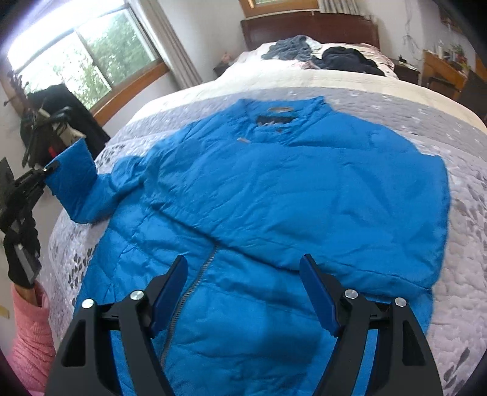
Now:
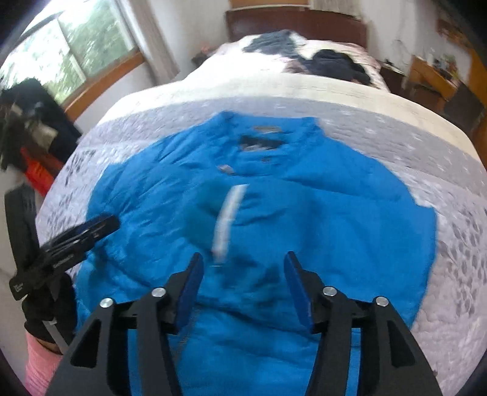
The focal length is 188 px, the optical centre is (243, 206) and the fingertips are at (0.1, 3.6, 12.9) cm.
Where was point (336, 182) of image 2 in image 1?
[342, 141]
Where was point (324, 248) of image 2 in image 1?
[335, 191]
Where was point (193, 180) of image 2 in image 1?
[214, 149]
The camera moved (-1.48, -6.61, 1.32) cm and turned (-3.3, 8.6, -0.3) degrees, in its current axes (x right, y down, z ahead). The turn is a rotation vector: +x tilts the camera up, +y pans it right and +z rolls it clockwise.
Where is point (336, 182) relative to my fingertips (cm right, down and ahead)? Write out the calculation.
Match in image 1: (342, 141)
Lens distortion: too large to triangulate
Depth by eye ≈ 20.4 cm
Right of the camera ≈ 11.2 cm
Down from the camera ≈ -2.9 cm
Offset = (right, down, depth) − fingertips = (11.2, -2.9, 20.4) − (0.1, 3.6, 12.9) = (11.1, -6.5, 7.5) cm
Is that point where the fingertips would close? no
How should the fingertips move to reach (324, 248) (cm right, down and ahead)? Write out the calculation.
Match in image 1: (335, 191)
Lens distortion: too large to triangulate
Depth by eye ≈ 16.8 cm
Right of the camera ≈ 8.0 cm
Down from the camera ≈ 4.1 cm
Offset = (right, down, depth) − fingertips = (8.0, 4.1, 16.8) − (0.1, 3.6, 12.9) = (7.9, 0.5, 3.9) cm
Is that point where the fingertips would close? no
